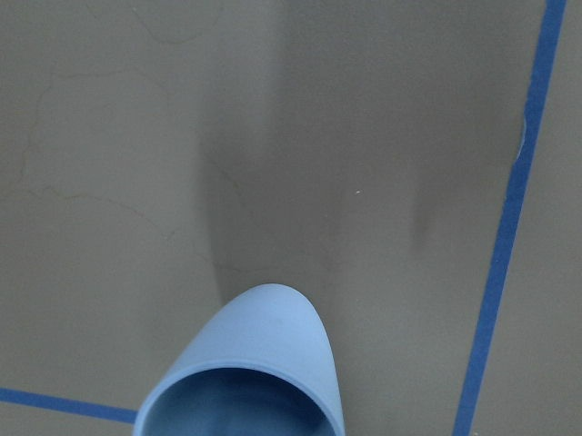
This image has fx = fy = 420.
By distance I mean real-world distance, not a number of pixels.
The vector from the point at x=122, y=100 to the point at x=102, y=177 has a length of 5cm.
Measured point to point, the point at x=55, y=169 and the point at x=47, y=318 are 10cm apart.
From the lens, the point at x=47, y=318 is about 27cm away.
The z-distance from the camera to the point at x=374, y=113 is 23cm.
